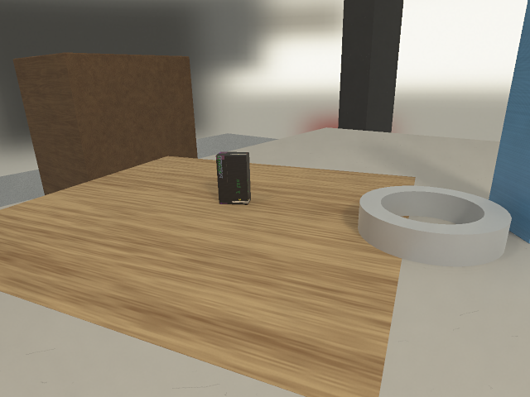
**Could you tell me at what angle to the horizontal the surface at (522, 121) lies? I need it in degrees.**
90 deg

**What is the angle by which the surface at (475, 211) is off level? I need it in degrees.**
90 deg

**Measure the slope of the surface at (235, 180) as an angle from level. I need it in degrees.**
90 deg

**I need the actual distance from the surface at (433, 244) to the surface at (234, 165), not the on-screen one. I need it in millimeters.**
194 millimeters

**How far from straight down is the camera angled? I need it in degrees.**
71 deg

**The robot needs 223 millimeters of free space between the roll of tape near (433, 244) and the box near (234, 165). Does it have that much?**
no

